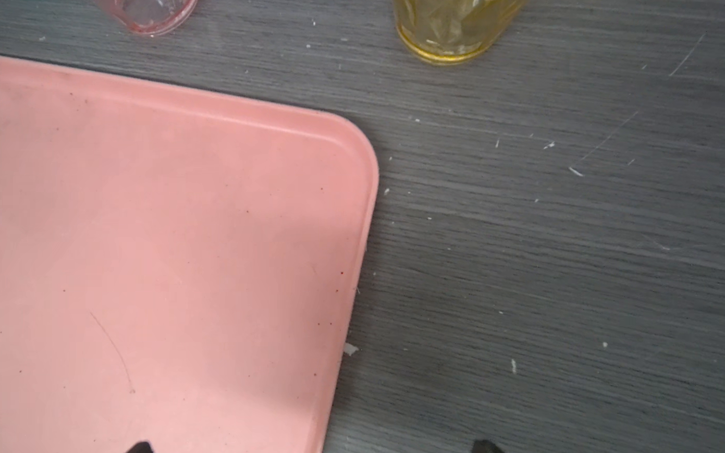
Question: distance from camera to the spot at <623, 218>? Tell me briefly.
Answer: 18.8 cm or so.

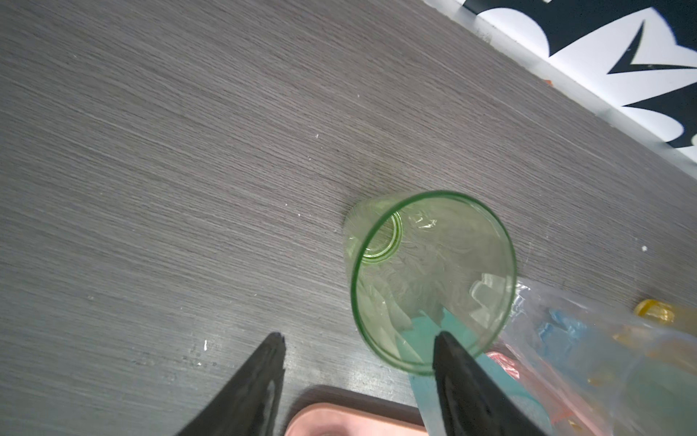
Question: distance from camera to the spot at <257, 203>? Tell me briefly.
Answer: 22.9 cm or so.

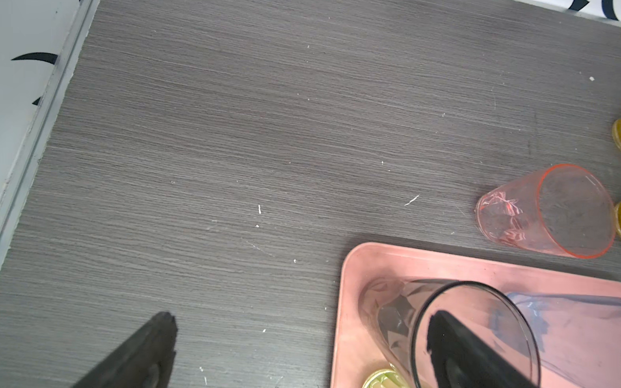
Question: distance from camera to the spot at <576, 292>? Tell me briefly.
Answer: 34.6 cm or so.

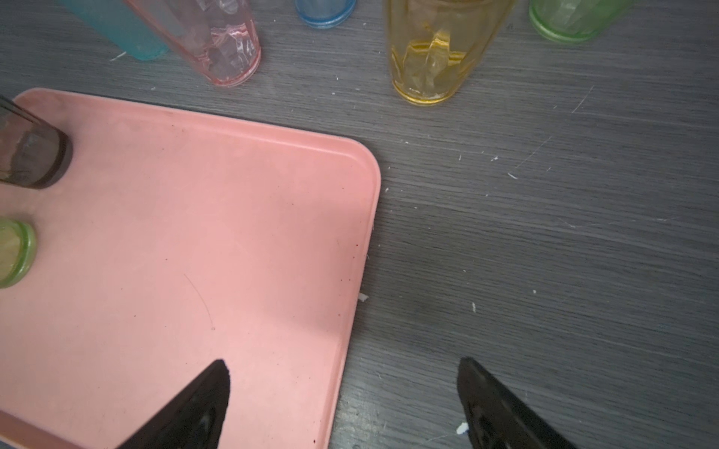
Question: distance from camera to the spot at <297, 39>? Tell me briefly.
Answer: 23.8 cm or so.

